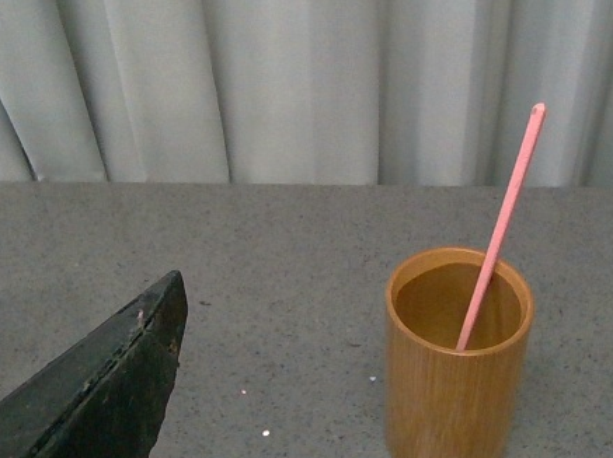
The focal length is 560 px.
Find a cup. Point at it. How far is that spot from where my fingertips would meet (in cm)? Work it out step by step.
Where the fingertips would meet: pixel (402, 286), depth ≈ 10.0 cm
Cup: pixel (449, 398), depth ≈ 29.2 cm
Forward = object depth − fingertip depth = 29.2 − 10.0 = 19.2 cm
Right of the fingertips ≈ 4.0 cm
Down from the fingertips ≈ 10.2 cm
Total distance = √(forward² + right² + down²) = √(19.2² + 4.0² + 10.2²) = 22.1 cm
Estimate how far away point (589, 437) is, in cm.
37.1
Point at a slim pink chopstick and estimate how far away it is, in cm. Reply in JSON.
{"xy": [536, 118], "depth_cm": 27.5}
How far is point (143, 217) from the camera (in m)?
0.581
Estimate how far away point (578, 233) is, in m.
0.563
